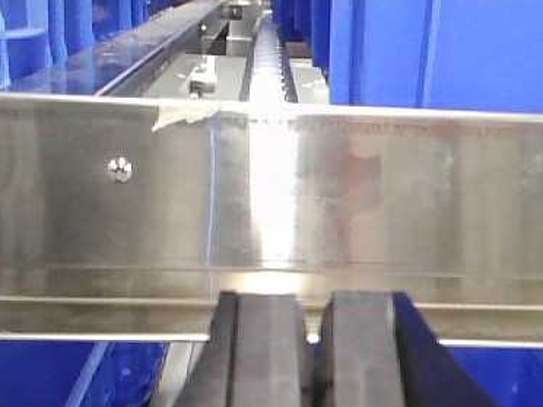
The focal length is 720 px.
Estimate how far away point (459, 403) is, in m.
0.085
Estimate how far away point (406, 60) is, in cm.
29.7
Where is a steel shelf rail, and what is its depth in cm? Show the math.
Location: (10, 215)
Edge pixels: (312, 316), (315, 106)
Size in the image = sqrt((315 - 312)^2 + (316 - 106)^2) = 210 px
True size ≈ 8.5 cm
Depth = focal length * true size / size in the image = 720 * 8.5 / 210 = 29.1 cm
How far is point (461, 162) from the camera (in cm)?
28.0
